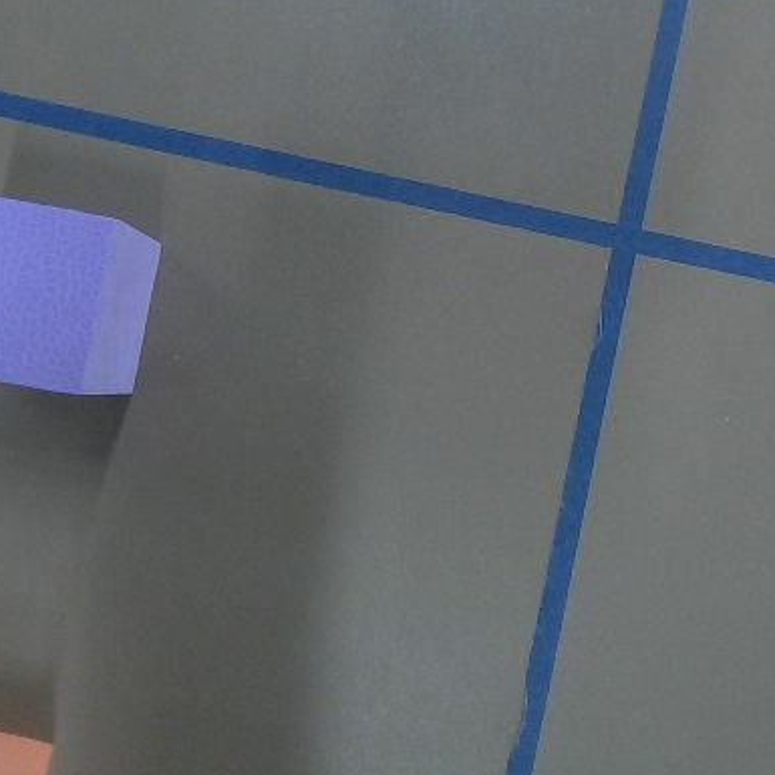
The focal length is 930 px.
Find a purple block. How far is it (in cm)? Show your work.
Location: (33, 290)
Edge pixels: (18, 383), (50, 207)
Size in pixels = √((50 − 18)² + (383 − 207)²) = 179 px
Physical size ≈ 6.0 cm
Distance from the camera = focal length × physical size / size in pixels = 930 × 6.0 / 179 = 31.2 cm
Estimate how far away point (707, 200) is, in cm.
37.9
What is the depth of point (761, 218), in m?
0.379
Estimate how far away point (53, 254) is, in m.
0.313
